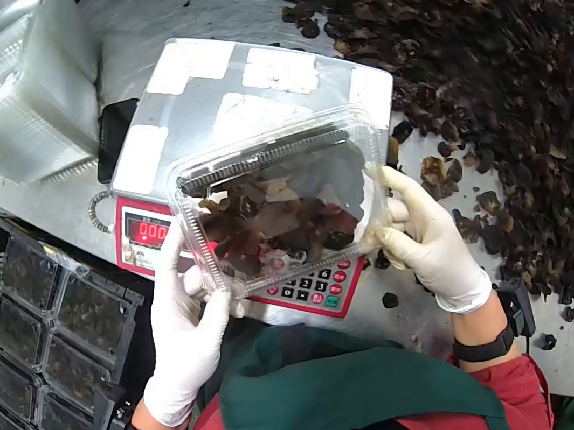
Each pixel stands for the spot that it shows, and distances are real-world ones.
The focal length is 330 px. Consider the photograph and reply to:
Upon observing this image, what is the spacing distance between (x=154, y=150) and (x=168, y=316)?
18.7 centimetres

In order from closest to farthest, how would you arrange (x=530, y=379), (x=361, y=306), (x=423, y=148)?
(x=530, y=379) → (x=361, y=306) → (x=423, y=148)

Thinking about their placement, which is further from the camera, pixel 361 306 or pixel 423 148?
pixel 423 148

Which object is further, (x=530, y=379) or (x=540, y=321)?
(x=540, y=321)

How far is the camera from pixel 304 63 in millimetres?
366

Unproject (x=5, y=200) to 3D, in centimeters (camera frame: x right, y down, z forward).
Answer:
(-51.2, -3.4, 44.4)

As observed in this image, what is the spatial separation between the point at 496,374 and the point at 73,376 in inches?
26.43

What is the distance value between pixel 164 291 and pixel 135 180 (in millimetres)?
147

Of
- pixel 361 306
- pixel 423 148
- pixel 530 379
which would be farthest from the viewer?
pixel 423 148

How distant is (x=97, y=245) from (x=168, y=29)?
393 mm

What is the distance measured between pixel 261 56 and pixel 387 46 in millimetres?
251

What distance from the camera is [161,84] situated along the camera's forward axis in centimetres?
35.7

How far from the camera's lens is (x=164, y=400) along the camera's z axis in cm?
25.3

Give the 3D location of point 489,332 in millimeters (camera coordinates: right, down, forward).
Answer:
(208, 116, 276)

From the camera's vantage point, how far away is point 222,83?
0.360 m

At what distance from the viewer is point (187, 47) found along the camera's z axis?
0.368m

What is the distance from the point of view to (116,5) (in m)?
0.498

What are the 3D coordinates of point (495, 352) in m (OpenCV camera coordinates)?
(0.222, 0.140, 0.276)

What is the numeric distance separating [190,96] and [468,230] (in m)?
0.415

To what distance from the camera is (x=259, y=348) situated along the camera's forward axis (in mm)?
378

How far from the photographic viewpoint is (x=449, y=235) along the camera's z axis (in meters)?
0.262

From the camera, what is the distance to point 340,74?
1.194 feet
